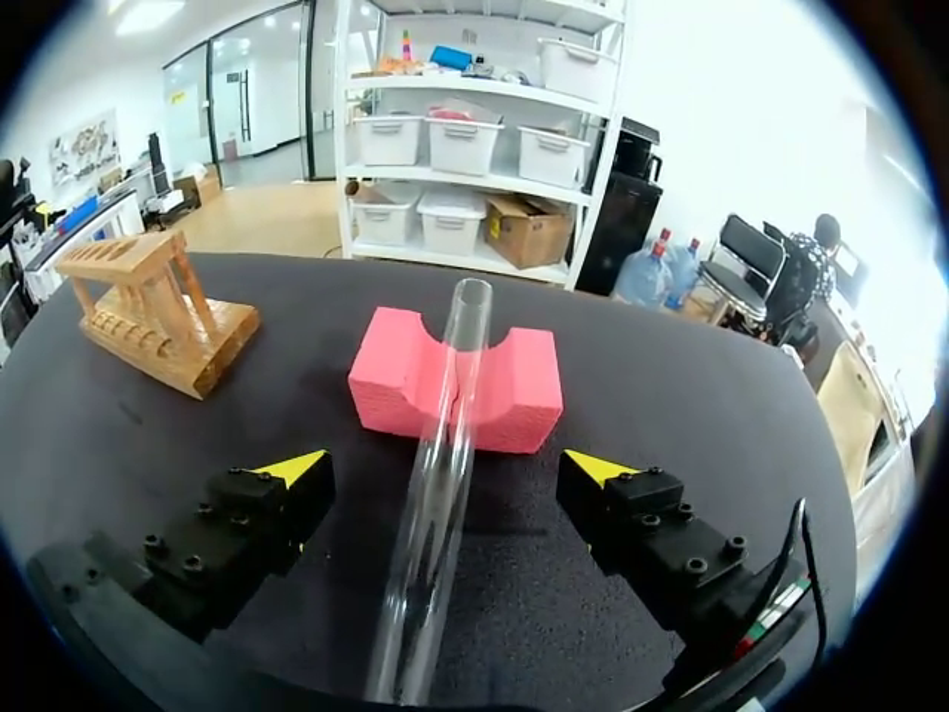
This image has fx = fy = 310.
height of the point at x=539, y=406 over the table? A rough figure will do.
38 mm.
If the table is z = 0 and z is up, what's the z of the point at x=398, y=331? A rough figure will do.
39 mm.
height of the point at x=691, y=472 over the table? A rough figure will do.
0 mm.
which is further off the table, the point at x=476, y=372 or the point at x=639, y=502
The point at x=639, y=502.
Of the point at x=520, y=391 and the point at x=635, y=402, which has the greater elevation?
The point at x=520, y=391.
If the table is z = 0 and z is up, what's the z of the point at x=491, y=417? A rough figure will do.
26 mm.
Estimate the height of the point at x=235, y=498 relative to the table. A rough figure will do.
52 mm.
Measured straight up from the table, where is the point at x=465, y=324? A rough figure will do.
37 mm.
